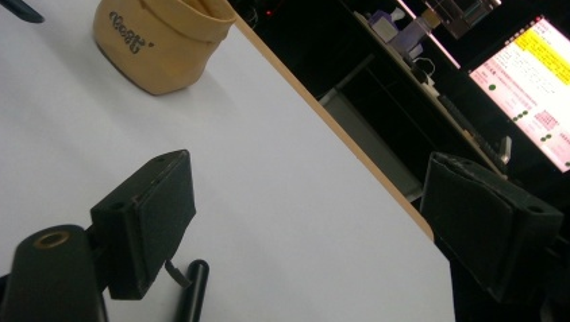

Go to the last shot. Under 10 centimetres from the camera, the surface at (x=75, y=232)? Yes.
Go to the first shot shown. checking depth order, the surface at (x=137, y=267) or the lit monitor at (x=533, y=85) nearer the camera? The surface at (x=137, y=267).
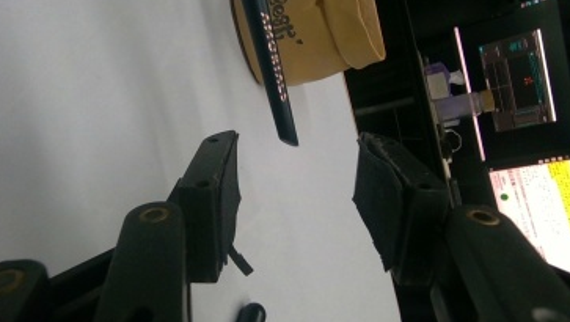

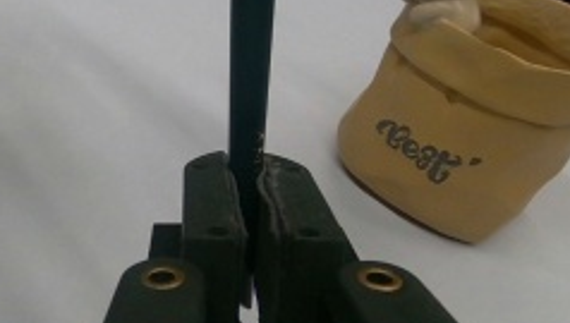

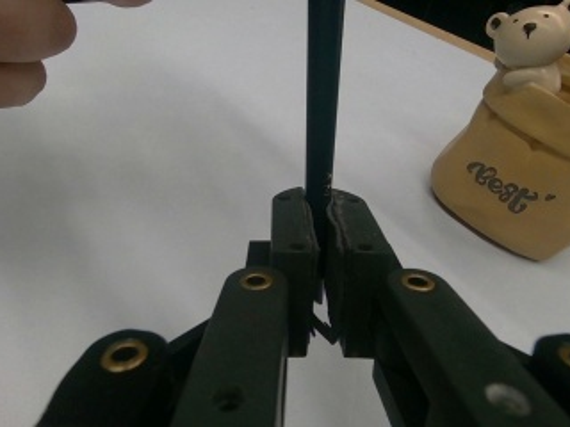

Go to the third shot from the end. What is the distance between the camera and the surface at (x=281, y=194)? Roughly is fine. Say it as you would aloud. Twenty-three centimetres.
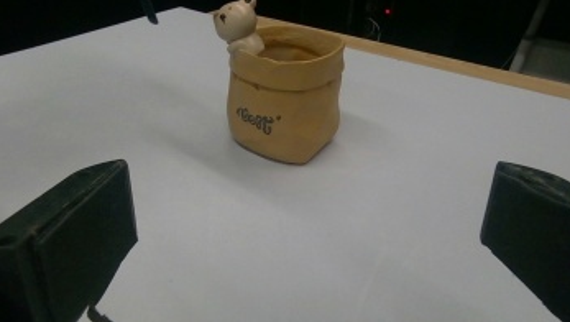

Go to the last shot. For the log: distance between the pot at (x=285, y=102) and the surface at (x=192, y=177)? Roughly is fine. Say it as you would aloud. Eight centimetres.
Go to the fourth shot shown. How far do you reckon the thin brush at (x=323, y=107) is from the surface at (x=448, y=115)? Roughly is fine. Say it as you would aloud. Twenty-six centimetres.
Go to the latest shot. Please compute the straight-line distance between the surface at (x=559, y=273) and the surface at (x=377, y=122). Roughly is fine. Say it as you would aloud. Twenty-four centimetres.
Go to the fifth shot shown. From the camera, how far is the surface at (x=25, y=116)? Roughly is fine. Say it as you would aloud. Thirty-two centimetres.
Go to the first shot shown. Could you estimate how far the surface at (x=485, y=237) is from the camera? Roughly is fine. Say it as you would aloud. Seven centimetres.
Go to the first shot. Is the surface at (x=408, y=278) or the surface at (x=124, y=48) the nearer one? The surface at (x=124, y=48).
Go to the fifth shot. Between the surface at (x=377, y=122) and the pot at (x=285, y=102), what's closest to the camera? The pot at (x=285, y=102).
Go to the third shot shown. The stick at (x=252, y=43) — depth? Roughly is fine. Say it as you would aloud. Eight centimetres.
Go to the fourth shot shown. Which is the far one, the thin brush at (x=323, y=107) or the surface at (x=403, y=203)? The surface at (x=403, y=203).
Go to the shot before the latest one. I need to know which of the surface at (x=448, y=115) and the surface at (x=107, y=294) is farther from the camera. The surface at (x=448, y=115).
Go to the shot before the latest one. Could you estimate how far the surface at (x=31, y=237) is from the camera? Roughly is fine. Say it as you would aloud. Seventeen centimetres.
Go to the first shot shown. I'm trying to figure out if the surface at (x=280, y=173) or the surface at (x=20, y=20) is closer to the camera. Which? The surface at (x=20, y=20).
